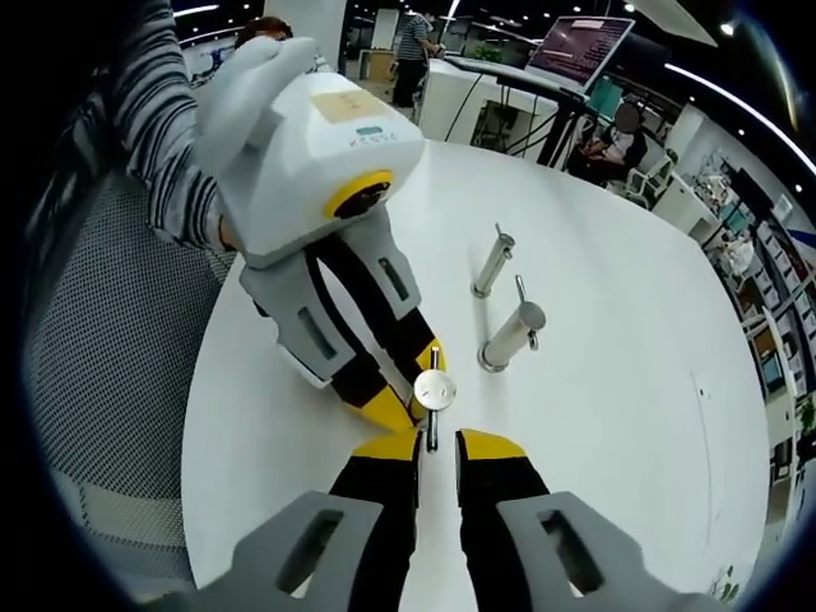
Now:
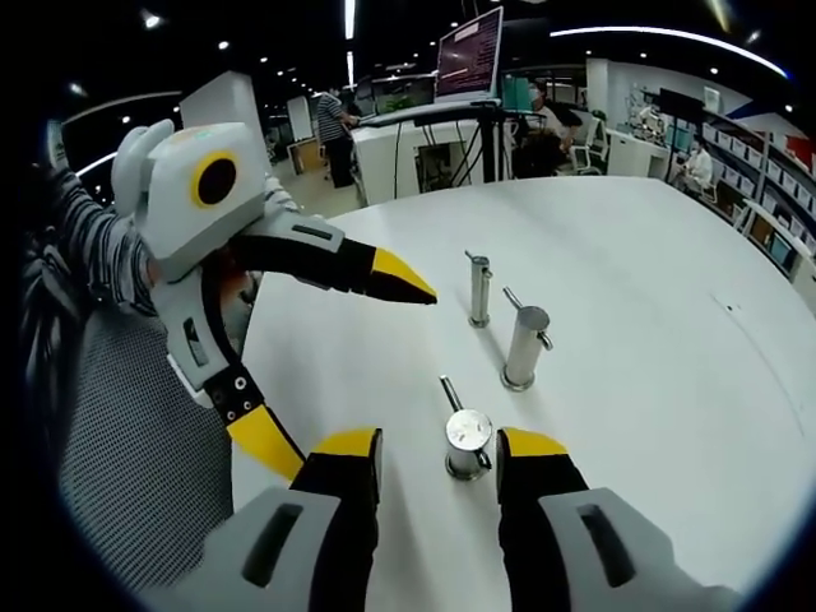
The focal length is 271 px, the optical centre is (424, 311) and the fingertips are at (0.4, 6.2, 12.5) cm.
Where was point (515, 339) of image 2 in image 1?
[507, 326]
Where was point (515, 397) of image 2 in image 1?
[484, 375]
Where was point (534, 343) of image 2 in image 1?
[522, 337]
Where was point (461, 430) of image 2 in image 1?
[427, 386]
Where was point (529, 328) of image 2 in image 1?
[524, 322]
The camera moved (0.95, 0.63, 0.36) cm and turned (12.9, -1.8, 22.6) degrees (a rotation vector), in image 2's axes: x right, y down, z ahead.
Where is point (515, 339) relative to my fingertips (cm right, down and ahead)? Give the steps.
Match in image 1: (507, 326)
Lens distortion: too large to triangulate
Depth ≈ 15.7 cm
Right of the camera ≈ 5.5 cm
Down from the camera ≈ 1.7 cm
From the fingertips = (right, down, depth) - fingertips = (5.5, 1.7, 15.7) - (0.4, 6.2, 12.5) = (5.1, -4.5, 3.2) cm
Is that point where the fingertips would close? no
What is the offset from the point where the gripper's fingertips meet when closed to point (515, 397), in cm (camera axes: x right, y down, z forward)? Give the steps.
Match in image 1: (484, 375)
Lens distortion: too large to triangulate
Depth ≈ 17.7 cm
Right of the camera ≈ 6.5 cm
Down from the camera ≈ 6.0 cm
From the fingertips = (right, down, depth) - fingertips = (6.5, 6.0, 17.7) - (0.4, 6.2, 12.5) = (6.1, -0.2, 5.2) cm
Is that point where the fingertips would close? no
